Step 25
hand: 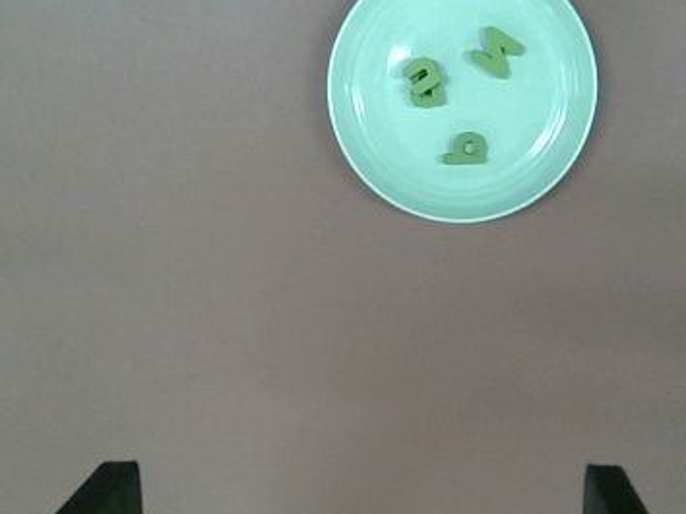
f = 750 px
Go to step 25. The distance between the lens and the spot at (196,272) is 64 centimetres.
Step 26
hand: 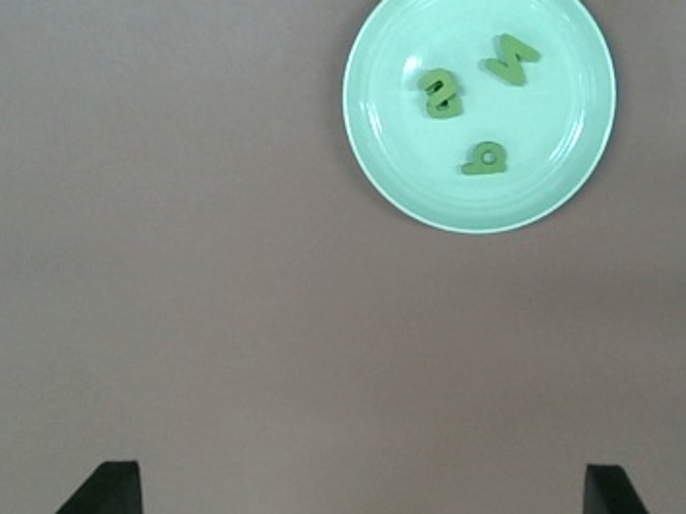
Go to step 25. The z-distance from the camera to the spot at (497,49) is 55 centimetres.
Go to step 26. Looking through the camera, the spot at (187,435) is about 67 centimetres away.
